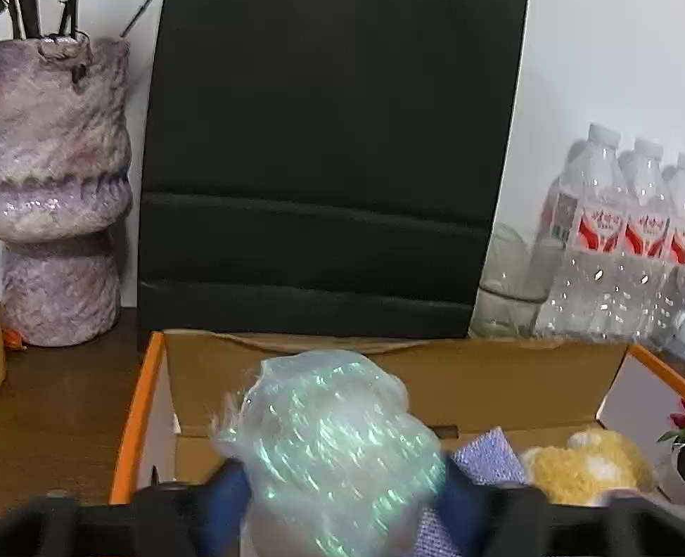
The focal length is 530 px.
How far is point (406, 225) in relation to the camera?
0.37 meters

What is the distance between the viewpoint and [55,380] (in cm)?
33.4

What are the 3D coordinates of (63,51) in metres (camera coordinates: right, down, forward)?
(-0.185, -0.157, 0.294)

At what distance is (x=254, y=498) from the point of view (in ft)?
0.39

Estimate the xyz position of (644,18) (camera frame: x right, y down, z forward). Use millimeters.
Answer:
(314, -282, 437)

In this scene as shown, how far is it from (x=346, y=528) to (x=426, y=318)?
291mm

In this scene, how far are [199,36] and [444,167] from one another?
0.19 meters

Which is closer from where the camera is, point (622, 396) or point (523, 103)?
point (622, 396)

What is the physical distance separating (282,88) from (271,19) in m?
0.05

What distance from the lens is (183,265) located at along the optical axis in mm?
361

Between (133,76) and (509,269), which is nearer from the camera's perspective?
(133,76)

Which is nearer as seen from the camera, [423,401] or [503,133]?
[423,401]

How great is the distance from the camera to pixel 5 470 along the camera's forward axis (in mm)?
241

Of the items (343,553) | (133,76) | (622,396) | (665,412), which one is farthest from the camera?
(133,76)

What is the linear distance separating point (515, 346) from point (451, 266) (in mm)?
87

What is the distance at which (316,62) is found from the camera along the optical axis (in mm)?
333

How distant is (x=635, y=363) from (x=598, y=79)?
0.969 feet

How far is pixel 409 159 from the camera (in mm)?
356

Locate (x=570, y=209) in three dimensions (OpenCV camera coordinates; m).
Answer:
(0.216, -0.069, 0.464)

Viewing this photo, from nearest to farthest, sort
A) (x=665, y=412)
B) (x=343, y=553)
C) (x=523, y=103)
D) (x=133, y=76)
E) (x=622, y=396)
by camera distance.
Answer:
(x=343, y=553)
(x=665, y=412)
(x=622, y=396)
(x=133, y=76)
(x=523, y=103)

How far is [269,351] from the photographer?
29.0 centimetres

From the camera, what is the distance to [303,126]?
1.131 ft

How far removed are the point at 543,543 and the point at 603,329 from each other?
510 mm
